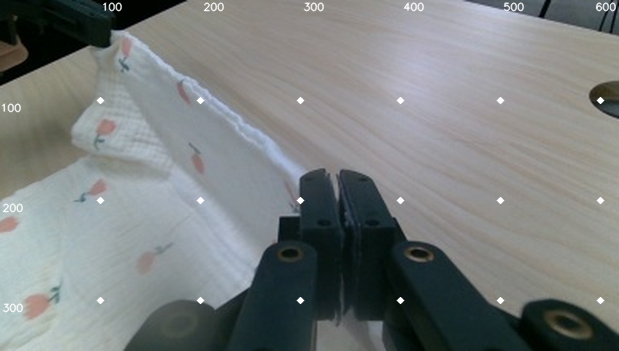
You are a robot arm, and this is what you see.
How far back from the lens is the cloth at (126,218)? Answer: 25.4 cm
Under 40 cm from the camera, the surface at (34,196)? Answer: yes
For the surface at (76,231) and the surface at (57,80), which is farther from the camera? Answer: the surface at (57,80)
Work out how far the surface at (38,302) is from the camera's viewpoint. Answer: 21.8 cm
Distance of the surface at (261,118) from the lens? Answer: 30.9 cm
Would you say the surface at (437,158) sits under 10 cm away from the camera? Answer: no
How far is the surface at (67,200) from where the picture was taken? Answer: 27.8 cm
